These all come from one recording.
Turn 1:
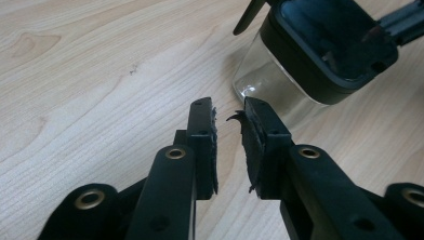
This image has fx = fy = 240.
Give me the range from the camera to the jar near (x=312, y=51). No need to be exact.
133 mm
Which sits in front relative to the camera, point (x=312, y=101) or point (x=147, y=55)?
point (x=312, y=101)
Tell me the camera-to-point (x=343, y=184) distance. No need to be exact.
59 mm
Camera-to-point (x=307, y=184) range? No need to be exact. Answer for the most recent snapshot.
61 mm
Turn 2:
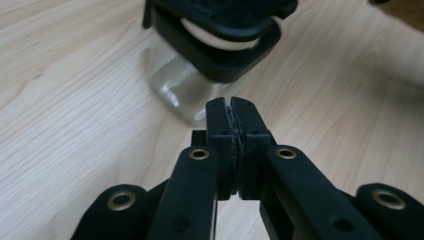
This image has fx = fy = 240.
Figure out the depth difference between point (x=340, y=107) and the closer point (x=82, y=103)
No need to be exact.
79 mm
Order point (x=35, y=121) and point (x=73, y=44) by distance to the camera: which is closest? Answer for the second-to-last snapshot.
point (x=35, y=121)
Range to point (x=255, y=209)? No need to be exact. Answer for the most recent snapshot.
188 mm
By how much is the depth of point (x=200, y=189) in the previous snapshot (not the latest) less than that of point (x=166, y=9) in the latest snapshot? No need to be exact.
57 mm
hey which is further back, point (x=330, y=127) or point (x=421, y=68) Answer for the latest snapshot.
point (x=421, y=68)
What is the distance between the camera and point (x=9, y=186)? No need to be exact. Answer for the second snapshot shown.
151 mm
